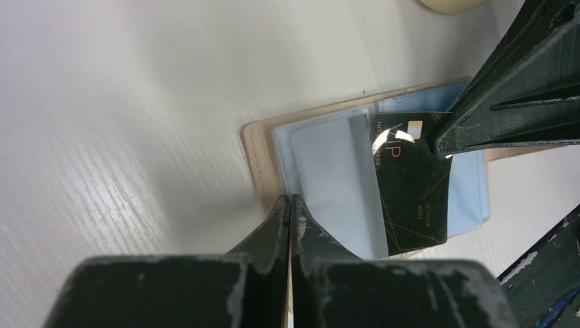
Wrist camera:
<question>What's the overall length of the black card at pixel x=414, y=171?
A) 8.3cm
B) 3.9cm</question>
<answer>A) 8.3cm</answer>
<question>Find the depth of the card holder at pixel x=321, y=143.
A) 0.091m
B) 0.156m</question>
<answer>B) 0.156m</answer>
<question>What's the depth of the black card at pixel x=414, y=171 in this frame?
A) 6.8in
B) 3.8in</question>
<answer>A) 6.8in</answer>
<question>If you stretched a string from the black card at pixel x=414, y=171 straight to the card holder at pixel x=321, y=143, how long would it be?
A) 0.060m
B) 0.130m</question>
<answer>A) 0.060m</answer>
